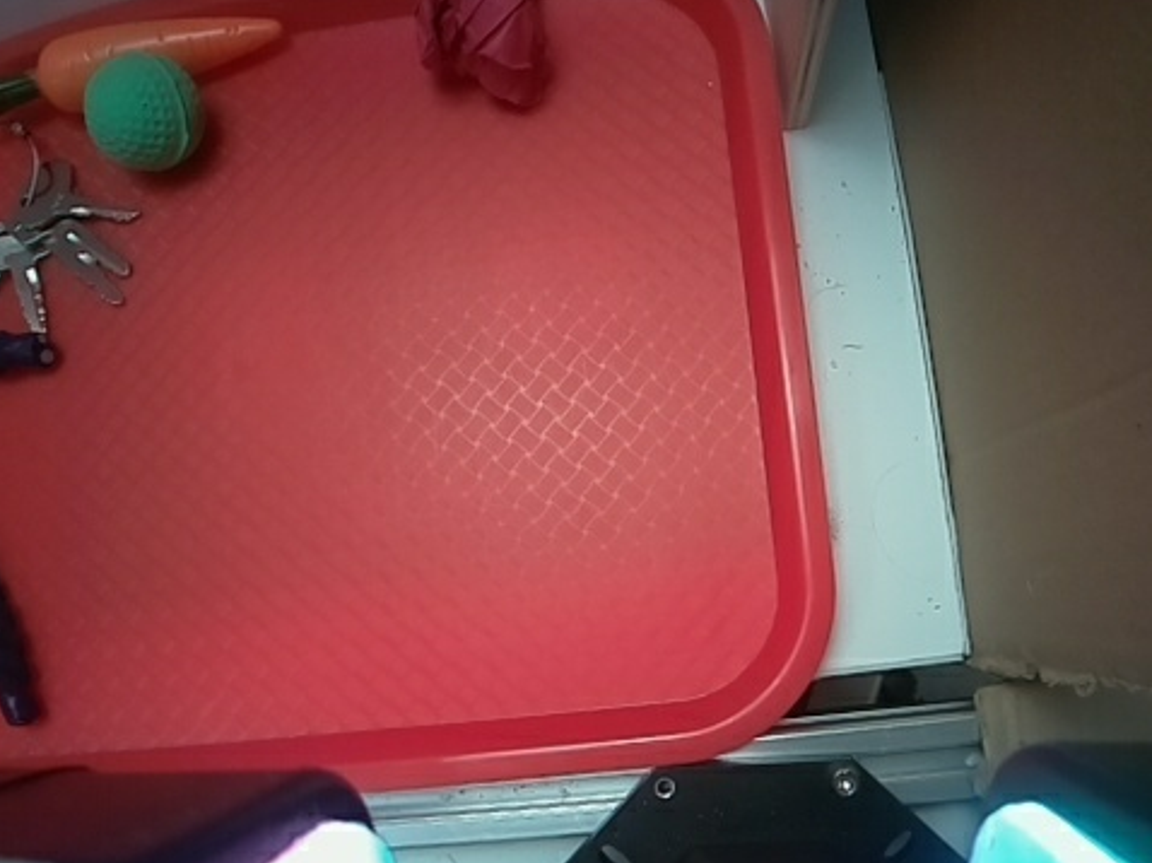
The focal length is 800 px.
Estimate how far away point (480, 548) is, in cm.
29.8
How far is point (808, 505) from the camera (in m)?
0.289
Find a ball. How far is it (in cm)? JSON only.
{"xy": [145, 119], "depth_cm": 27.7}
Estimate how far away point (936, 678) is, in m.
0.294
